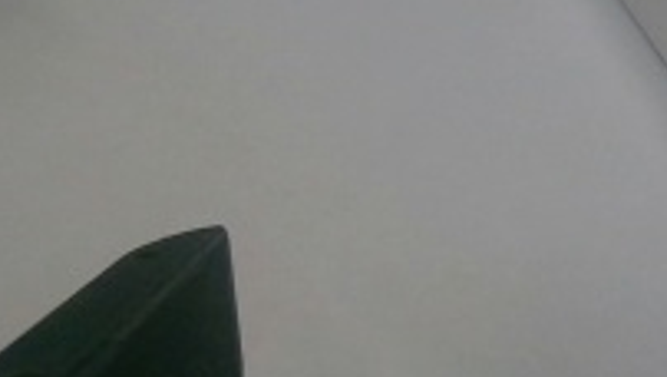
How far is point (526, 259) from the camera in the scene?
0.184 meters

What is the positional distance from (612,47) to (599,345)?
134mm

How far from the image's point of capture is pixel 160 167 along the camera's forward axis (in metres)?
0.234

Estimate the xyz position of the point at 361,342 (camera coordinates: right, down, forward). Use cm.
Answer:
(0.7, 3.7, 17.4)

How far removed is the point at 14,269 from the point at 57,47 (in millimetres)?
118

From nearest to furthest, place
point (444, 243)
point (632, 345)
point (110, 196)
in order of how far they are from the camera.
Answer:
point (632, 345)
point (444, 243)
point (110, 196)

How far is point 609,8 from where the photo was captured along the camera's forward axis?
0.899 ft

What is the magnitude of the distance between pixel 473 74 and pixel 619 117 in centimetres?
5.4

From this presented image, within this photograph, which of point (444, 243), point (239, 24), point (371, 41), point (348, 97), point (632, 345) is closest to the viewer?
point (632, 345)

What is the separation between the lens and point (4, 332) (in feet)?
0.629

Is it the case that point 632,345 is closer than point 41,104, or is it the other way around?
point 632,345

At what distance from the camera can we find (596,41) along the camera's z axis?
0.258 metres

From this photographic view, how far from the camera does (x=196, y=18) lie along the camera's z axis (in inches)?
11.92

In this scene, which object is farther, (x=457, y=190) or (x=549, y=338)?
(x=457, y=190)

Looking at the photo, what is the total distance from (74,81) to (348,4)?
10.5cm

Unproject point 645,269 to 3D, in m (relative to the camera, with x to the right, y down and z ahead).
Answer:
(0.081, 0.021, 0.176)

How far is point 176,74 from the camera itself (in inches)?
10.76

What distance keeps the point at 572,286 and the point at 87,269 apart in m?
0.128

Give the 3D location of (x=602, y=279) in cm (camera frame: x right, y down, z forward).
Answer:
(7.0, 2.4, 17.6)

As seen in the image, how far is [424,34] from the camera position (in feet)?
0.899

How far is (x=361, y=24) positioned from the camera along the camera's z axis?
285 mm

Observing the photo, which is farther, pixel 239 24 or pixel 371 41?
pixel 239 24

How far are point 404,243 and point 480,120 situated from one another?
5.9 cm
